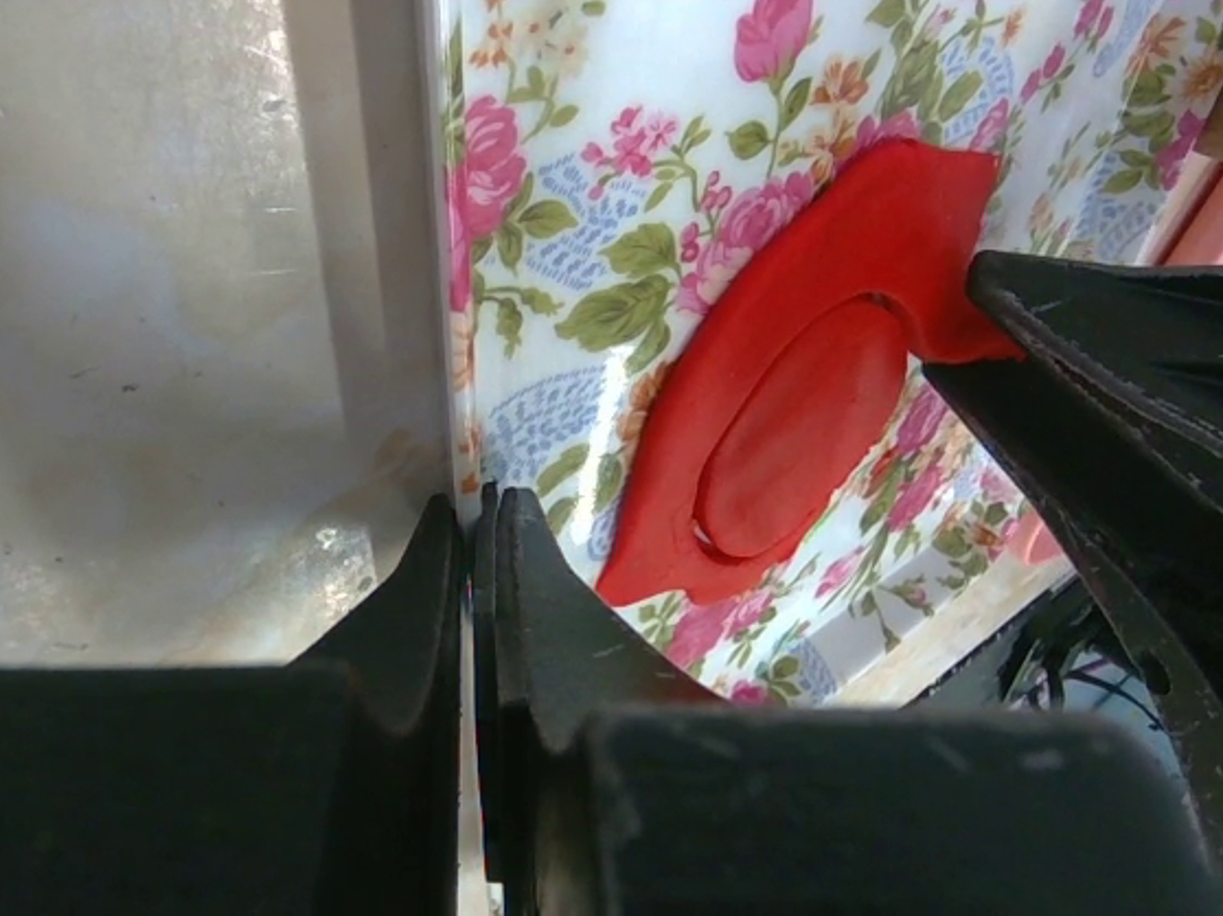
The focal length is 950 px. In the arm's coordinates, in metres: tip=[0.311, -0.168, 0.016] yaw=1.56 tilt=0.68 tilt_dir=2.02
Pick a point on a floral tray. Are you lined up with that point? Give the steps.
Floral tray: at (713, 23)
Spot straight below the gripper: (472, 499)
Error right in the picture ≈ 0.035 m
Error up in the picture ≈ 0.069 m
Picture right, in the arm's axes = (cos(yaw), sin(yaw)) = (cos(1.56), sin(1.56)) = (0.011, 1.000)
Picture up, in the arm's axes = (-sin(yaw), cos(yaw)) = (-1.000, 0.011)
Move = error right * picture right + error up * picture up = 0.035 * (0.011, 1.000) + 0.069 * (-1.000, 0.011) = (-0.069, 0.036) m
Goal = tip + move = (0.311, -0.168) + (-0.069, 0.036) = (0.242, -0.132) m
Distance to move = sqrt((-0.069)^2 + 0.036^2) = 0.078 m
Lined up (within 0.02 m)? 0.078 >= 0.02, so no
